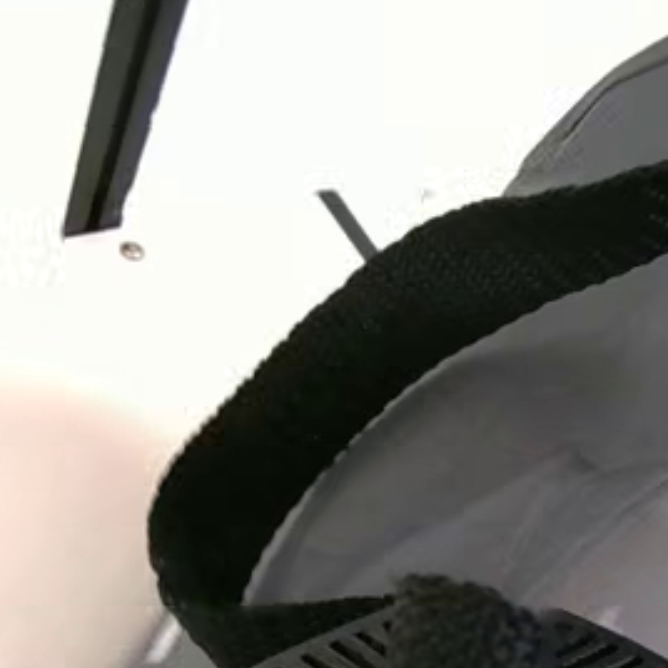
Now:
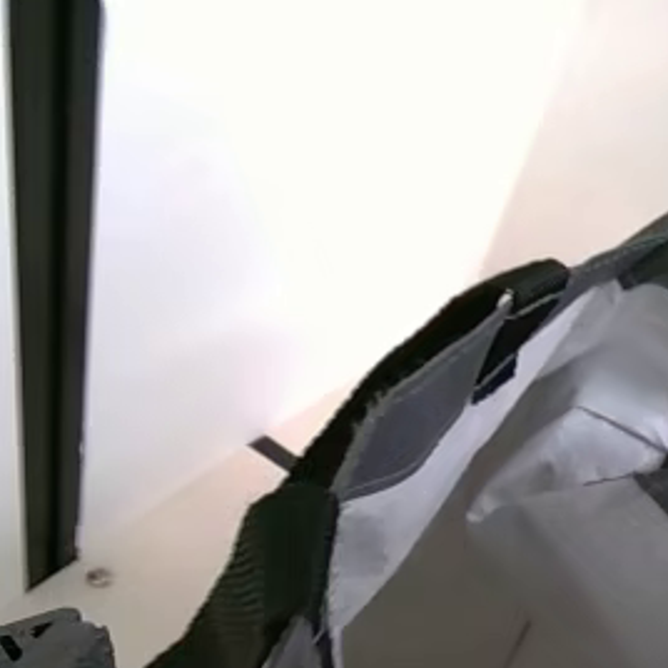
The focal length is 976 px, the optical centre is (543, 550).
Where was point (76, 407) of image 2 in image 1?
[158, 70]
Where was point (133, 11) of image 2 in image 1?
out of view
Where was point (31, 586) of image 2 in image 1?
[68, 235]
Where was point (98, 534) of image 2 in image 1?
[145, 213]
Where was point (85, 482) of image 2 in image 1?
[147, 153]
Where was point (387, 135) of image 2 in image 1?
out of view
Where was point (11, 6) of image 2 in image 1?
out of view
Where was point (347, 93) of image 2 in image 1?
out of view
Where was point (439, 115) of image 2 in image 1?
out of view
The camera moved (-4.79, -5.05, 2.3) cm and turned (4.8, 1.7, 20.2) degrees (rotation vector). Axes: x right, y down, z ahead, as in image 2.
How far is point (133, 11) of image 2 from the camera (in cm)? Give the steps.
Same point in image 1: out of view, so can't triangulate
Depth ≈ 39.4 cm
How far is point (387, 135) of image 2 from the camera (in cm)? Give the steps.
Same point in image 1: out of view, so can't triangulate
Depth ≈ 62.9 cm
